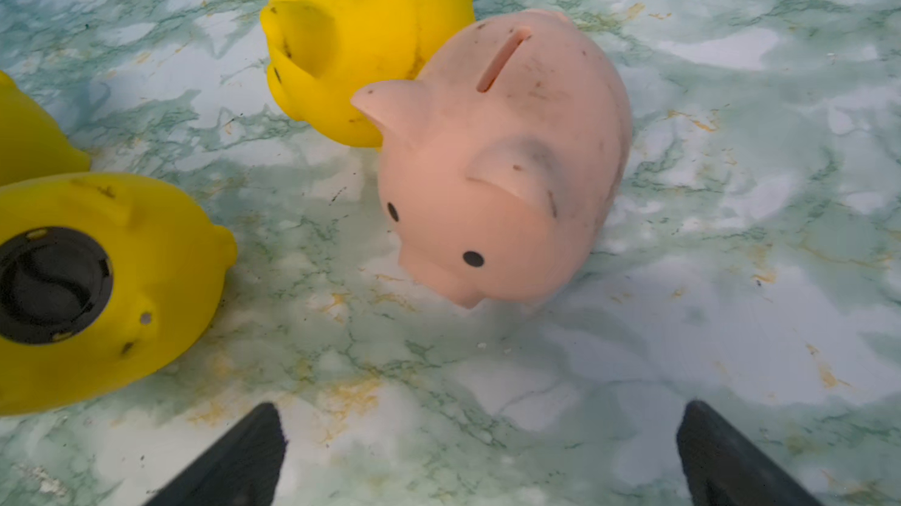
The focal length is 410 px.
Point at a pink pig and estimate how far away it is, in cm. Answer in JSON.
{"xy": [506, 131], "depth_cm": 13.3}
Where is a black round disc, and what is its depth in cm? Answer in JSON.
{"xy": [44, 280], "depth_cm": 16.4}
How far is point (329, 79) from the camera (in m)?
0.191
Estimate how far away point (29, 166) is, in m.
0.285
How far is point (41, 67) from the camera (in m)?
0.388
